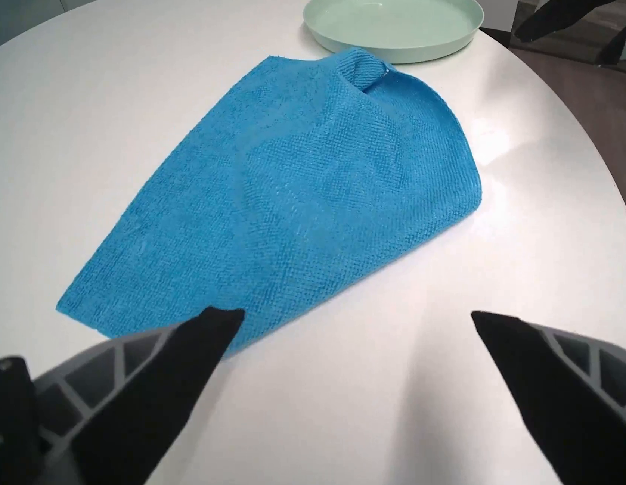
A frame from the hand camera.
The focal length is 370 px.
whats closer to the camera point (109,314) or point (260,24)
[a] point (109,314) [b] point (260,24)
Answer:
a
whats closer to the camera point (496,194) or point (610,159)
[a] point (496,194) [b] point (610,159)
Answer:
a
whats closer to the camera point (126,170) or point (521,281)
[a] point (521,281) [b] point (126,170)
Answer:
a
